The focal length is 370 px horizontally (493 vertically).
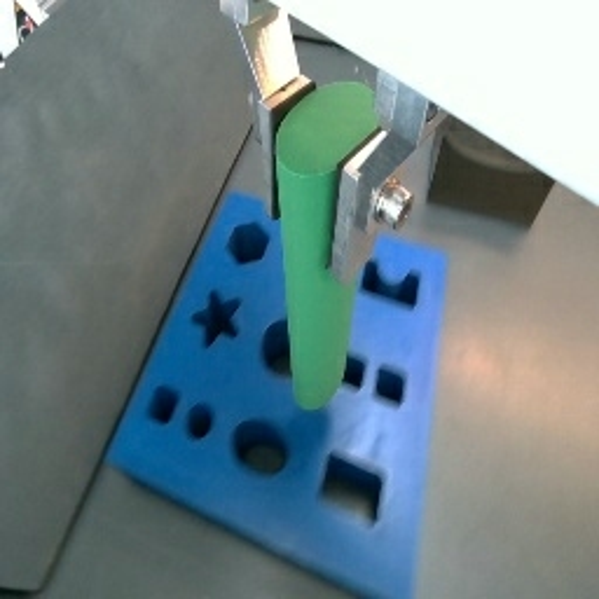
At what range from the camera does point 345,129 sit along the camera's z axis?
13.0 cm

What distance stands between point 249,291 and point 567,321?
1.057 ft

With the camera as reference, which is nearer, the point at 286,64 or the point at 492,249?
the point at 286,64

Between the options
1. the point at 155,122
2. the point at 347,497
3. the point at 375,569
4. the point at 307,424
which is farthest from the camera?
the point at 155,122

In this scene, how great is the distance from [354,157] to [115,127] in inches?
13.42

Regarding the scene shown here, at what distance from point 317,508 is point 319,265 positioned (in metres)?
0.163

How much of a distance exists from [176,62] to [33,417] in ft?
1.079

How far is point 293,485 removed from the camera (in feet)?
0.870

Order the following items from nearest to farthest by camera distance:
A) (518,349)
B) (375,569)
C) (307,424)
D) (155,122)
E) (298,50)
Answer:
(375,569) → (307,424) → (518,349) → (155,122) → (298,50)

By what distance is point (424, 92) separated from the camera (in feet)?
0.251

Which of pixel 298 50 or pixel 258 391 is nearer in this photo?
pixel 258 391

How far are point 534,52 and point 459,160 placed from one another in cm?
37.5

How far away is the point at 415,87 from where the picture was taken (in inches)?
3.04

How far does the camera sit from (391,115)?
9.9cm

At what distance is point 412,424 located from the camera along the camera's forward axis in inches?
11.04

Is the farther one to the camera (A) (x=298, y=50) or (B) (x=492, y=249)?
(A) (x=298, y=50)

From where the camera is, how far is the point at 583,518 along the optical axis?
0.961ft

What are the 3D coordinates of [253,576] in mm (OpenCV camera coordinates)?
(-30, 161, 285)

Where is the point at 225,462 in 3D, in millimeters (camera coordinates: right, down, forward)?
(-50, 90, 274)

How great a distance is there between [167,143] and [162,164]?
0.022 m

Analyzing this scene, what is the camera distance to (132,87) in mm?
393

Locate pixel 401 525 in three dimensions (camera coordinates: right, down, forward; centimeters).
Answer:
(7.5, 11.5, 25.1)

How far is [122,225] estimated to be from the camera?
367mm
